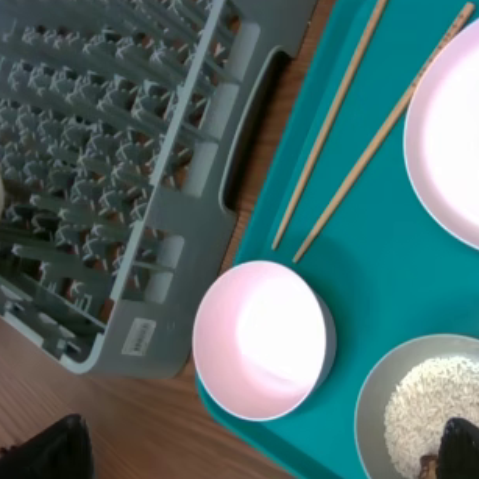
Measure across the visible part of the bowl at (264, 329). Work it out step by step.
Physical size ~ 11.5 cm
Edge pixels: (209, 290), (310, 392)
Size in pixels = sqrt((310 - 209)**2 + (392 - 290)**2) = 144 px
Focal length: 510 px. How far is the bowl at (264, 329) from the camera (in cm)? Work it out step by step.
Depth = focal length * physical size / size in pixels = 510 * 11.5 / 144 = 40.7 cm
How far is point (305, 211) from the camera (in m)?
0.44
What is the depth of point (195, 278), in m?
0.46
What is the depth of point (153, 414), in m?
0.49
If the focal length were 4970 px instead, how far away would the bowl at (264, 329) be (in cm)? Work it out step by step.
Depth = focal length * physical size / size in pixels = 4970 * 11.5 / 144 = 396.9 cm
